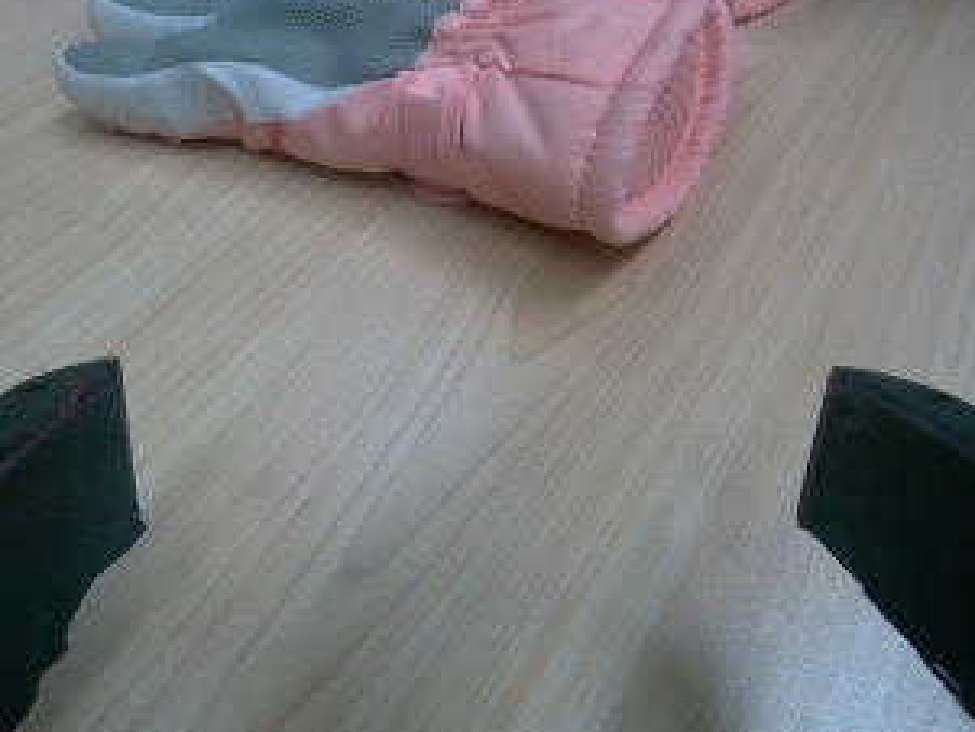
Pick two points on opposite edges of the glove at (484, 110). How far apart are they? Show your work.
Physical span ≈ 18.4 cm
Opposite edges: (79, 110), (723, 110)
Span in pixels = 723 − 79 = 644 px
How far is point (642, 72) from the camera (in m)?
0.146
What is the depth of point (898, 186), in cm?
17.8
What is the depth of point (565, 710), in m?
0.104
